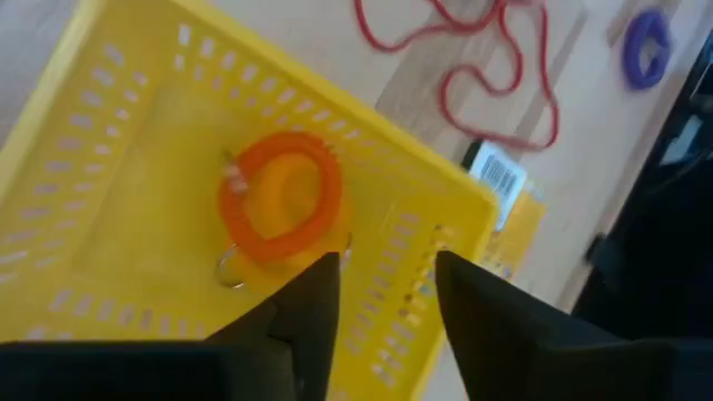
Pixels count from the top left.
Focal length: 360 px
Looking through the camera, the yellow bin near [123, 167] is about 13.8cm away.
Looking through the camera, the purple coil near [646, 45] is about 27.2cm away.
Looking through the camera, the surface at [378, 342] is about 16.3cm away.
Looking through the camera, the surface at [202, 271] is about 15.4cm away.
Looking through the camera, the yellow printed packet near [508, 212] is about 22.0cm away.
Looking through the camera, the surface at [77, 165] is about 11.9cm away.
